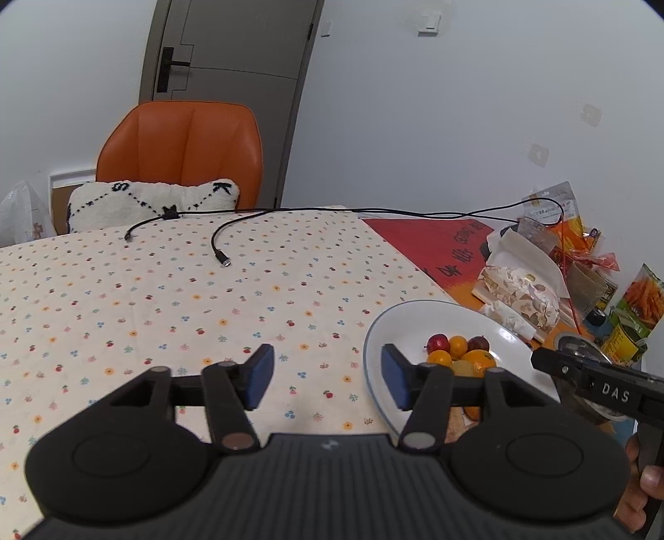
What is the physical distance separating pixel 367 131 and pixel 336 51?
0.530 m

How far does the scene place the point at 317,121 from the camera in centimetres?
145.9

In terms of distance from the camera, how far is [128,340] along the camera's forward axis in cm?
22.9

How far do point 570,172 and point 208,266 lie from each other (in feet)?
2.738

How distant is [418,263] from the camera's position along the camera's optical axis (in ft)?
1.583

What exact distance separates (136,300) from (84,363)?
9.4 centimetres

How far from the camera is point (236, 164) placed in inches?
28.83

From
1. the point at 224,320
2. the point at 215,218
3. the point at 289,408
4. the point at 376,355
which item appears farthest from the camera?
the point at 215,218

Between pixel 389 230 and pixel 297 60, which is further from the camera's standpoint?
pixel 297 60

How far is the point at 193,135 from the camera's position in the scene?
73.0cm

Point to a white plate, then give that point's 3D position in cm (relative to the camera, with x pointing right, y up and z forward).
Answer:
(415,315), at (8.7, -3.9, 30.5)

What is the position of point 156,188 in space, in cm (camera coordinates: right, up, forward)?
(-43.8, 22.4, 66.9)

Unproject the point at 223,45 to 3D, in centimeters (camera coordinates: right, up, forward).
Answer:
(-53.3, 116.1, 115.9)

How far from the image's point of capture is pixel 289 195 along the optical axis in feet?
5.874

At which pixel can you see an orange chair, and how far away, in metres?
(183,149), 0.738 metres

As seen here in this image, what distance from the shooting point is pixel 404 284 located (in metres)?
0.412

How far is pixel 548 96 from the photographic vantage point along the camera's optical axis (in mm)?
567

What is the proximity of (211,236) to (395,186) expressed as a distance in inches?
33.98

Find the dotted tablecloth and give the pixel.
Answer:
[166,299]

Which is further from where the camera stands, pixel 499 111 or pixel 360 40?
pixel 360 40
